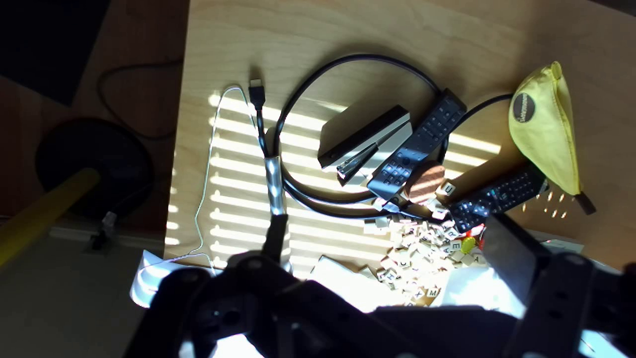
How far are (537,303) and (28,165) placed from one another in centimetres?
153.5

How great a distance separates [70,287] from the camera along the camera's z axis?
3.336ft

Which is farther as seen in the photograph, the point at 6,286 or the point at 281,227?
the point at 6,286

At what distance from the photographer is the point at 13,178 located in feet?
4.051

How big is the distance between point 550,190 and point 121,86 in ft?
3.887

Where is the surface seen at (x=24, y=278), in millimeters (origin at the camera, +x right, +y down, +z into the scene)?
(-817, 267, 1006)

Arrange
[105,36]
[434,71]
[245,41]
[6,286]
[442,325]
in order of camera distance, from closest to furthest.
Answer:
1. [442,325]
2. [245,41]
3. [434,71]
4. [6,286]
5. [105,36]

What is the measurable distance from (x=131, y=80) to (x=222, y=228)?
82.8 centimetres

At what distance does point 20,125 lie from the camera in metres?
1.169

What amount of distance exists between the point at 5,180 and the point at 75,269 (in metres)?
0.455

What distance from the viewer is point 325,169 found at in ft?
1.665

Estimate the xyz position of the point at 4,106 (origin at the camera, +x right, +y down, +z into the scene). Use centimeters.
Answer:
(-99.0, -23.4, 114.3)

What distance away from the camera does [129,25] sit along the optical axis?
1.081 metres

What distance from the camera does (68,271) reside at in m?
1.071

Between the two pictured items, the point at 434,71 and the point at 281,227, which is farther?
the point at 434,71

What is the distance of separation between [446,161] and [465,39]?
6.98 inches

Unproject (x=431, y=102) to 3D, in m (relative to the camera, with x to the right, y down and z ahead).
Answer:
(0.159, -0.114, 0.525)

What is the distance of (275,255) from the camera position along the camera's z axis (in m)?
0.124

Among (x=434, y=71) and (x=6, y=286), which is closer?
(x=434, y=71)

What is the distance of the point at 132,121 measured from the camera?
1187mm

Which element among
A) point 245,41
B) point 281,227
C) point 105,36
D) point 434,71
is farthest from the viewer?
point 105,36

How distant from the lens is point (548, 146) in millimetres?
519

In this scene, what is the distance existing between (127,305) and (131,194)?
15.84 inches
